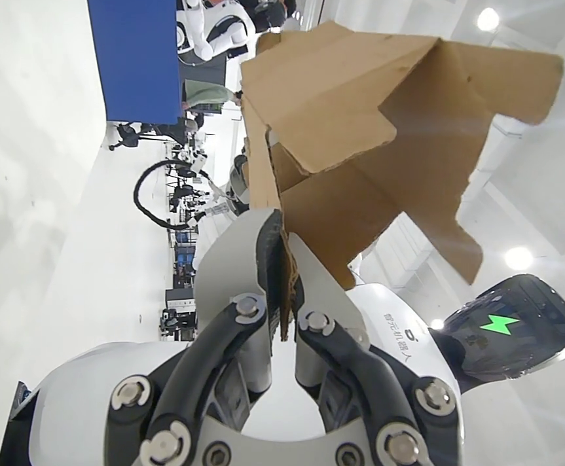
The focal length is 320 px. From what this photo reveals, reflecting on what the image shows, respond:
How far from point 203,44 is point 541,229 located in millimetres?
4460

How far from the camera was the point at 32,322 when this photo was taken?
0.321m

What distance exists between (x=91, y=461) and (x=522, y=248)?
16.856 feet

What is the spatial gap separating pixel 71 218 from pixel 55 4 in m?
0.279

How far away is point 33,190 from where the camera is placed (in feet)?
1.088

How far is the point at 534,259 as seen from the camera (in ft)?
13.069

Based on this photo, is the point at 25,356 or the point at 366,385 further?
the point at 25,356

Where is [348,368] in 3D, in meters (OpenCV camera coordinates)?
(0.016, 0.033, 0.074)

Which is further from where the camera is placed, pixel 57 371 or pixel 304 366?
pixel 57 371

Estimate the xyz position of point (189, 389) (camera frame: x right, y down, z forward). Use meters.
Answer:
(-0.020, 0.034, 0.067)

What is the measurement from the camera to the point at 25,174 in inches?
12.51

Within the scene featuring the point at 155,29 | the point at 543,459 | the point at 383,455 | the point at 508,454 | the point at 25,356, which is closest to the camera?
the point at 383,455

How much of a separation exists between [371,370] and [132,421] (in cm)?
5.5

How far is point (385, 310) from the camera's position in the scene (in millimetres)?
499

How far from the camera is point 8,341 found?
27.6cm

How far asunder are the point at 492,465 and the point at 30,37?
624.5 centimetres

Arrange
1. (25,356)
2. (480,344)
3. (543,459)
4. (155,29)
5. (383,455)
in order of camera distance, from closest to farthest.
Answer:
(383,455) → (25,356) → (480,344) → (155,29) → (543,459)

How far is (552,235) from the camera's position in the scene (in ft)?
12.453

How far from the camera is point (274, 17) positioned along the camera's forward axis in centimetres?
227.5

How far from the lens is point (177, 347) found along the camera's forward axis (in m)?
0.485

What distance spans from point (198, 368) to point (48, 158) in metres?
0.418

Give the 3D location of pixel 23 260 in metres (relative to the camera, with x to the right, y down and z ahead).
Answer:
(-0.265, 0.028, 0.309)

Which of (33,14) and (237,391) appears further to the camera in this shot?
(33,14)
